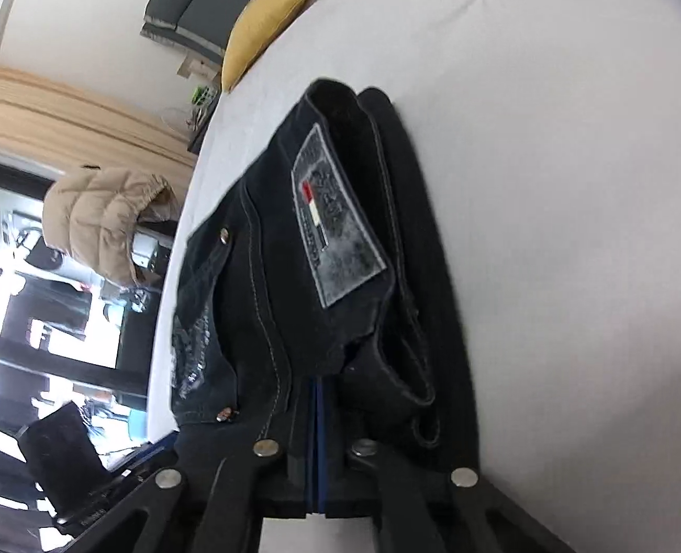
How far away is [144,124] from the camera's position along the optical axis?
1.63m

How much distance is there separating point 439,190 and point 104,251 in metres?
1.40

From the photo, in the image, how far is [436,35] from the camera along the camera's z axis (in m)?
0.20

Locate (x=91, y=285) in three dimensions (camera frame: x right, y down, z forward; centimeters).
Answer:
(-201.6, 4.5, 202.8)

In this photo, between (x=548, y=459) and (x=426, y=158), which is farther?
(x=426, y=158)

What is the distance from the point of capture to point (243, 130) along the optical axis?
490 millimetres

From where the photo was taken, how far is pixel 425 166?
167 mm

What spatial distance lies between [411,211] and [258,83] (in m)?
0.58

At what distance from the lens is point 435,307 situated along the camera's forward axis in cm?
13.3

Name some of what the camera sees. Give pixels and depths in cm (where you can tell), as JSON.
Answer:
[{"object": "jeans", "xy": [339, 231]}, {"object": "beige jacket", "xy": [104, 221], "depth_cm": 107.1}]

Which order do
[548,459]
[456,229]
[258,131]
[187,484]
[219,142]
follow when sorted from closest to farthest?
1. [187,484]
2. [548,459]
3. [456,229]
4. [258,131]
5. [219,142]

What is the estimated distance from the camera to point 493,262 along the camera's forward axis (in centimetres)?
12.4

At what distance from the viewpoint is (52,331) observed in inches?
75.39

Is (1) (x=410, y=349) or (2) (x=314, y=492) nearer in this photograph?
(2) (x=314, y=492)

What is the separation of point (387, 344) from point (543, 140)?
11.8 cm

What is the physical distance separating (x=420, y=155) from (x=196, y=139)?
75.36 inches

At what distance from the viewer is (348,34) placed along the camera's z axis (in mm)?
316

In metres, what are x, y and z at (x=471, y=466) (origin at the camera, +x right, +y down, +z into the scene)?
(0.052, 0.072, 0.101)
